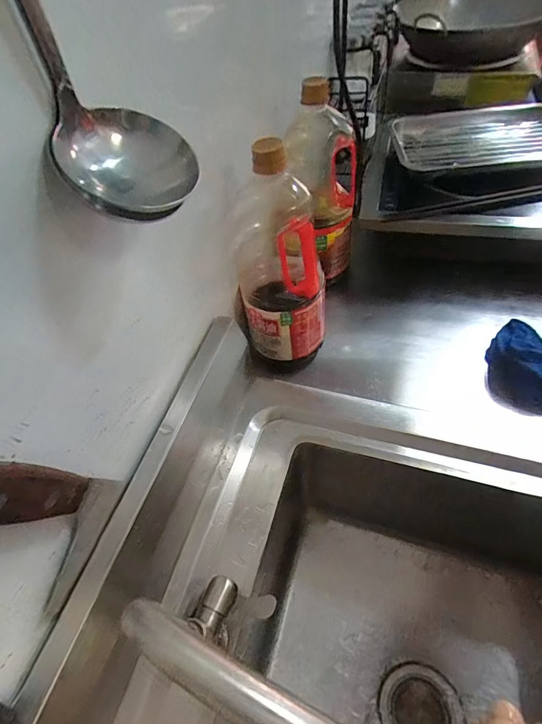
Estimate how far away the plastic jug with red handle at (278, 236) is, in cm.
49.1
